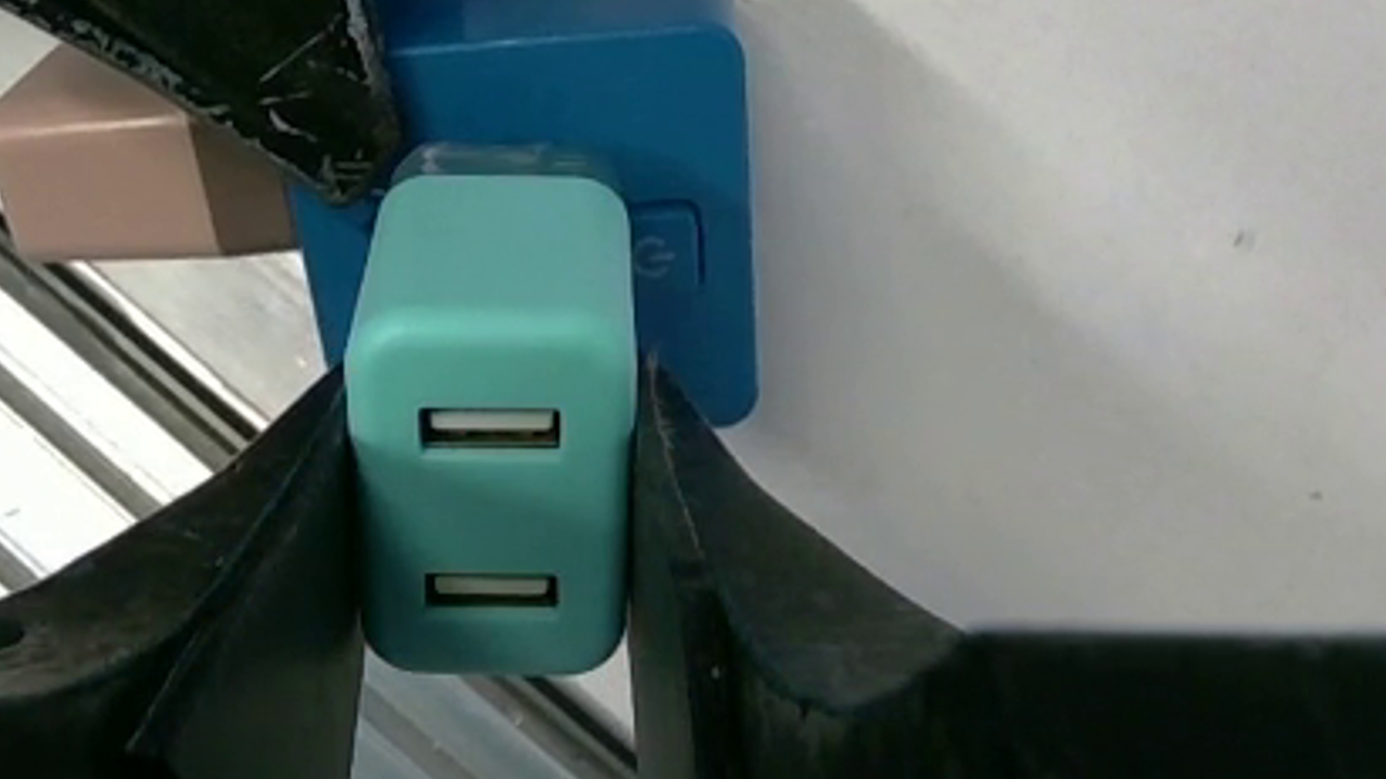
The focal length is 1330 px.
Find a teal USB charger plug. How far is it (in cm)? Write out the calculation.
Position in the image: (494, 349)
Endpoints: (349, 409), (635, 409)
Apparent size = 635 - 349 = 286 px
True size ≈ 2.5 cm
Depth = focal length · true size / apparent size = 1330 · 2.5 / 286 = 11.6 cm
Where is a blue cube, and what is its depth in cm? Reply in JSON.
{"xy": [581, 35], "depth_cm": 16.0}
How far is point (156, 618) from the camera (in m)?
0.077
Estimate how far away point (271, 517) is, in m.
0.098
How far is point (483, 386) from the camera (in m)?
0.115
